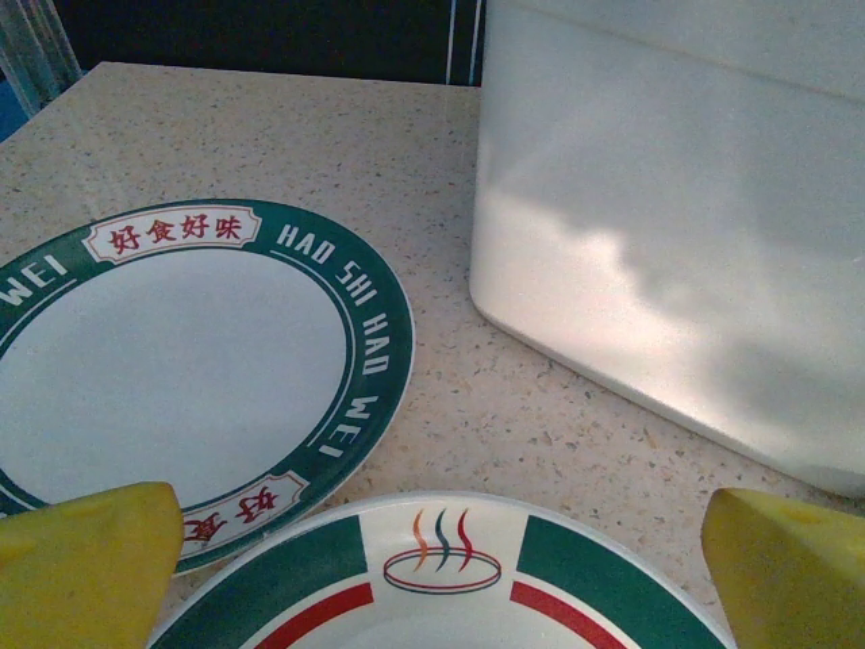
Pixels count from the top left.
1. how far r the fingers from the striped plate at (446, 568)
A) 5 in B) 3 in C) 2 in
B
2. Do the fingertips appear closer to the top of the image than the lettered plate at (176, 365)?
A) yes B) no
B
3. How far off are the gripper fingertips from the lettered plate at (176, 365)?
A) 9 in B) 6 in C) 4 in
B
